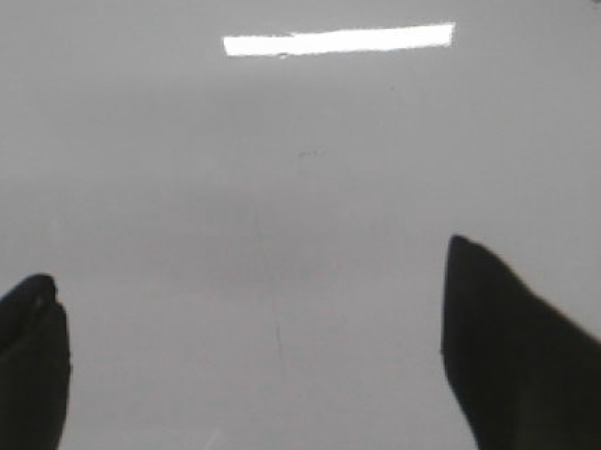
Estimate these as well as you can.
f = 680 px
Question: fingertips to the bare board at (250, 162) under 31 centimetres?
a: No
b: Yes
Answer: b

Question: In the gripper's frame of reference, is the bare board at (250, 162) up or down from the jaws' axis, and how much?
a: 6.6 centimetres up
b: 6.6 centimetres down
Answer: b

